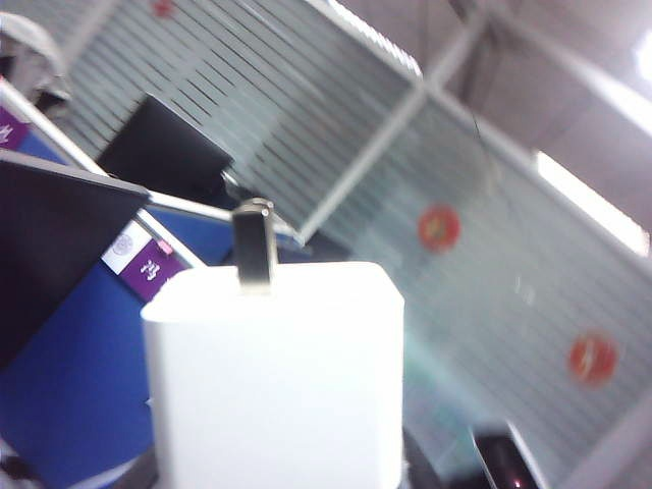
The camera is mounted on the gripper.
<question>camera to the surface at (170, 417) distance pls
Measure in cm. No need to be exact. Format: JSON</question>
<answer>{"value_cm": 9}</answer>
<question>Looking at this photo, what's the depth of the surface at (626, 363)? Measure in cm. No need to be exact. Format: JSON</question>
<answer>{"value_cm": 149}</answer>
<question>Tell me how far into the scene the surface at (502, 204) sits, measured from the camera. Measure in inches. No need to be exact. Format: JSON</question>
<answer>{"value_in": 65}</answer>
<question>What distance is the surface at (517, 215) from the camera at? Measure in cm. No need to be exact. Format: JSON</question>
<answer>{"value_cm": 163}</answer>
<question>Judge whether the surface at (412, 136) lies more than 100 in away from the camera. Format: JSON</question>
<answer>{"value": false}</answer>
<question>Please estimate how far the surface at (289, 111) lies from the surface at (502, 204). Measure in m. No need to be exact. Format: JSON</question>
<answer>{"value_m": 0.89}</answer>
